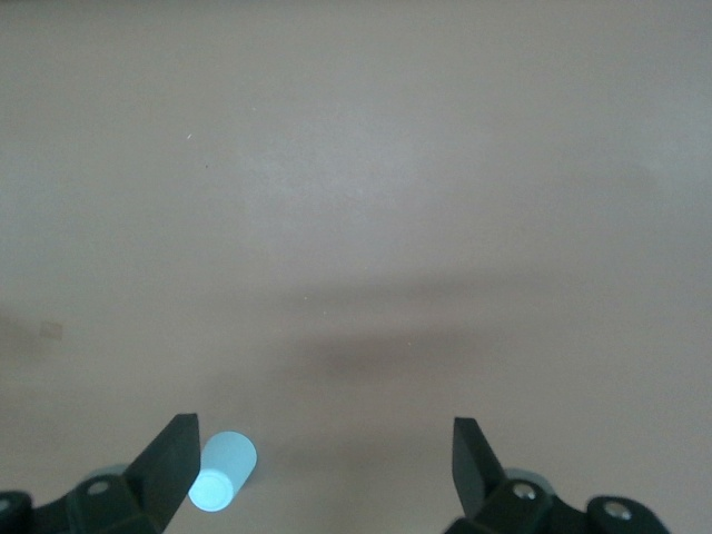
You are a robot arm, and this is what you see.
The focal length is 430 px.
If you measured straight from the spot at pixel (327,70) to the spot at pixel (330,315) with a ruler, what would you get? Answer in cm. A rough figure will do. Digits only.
32

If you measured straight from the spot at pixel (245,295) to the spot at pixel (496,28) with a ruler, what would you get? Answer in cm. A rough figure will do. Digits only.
48

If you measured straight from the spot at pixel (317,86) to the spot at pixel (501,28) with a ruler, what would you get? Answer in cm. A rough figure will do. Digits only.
25

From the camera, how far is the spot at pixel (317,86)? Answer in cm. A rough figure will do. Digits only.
55

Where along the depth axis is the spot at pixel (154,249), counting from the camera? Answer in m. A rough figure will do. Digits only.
0.58

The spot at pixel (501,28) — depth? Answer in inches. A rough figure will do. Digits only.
21

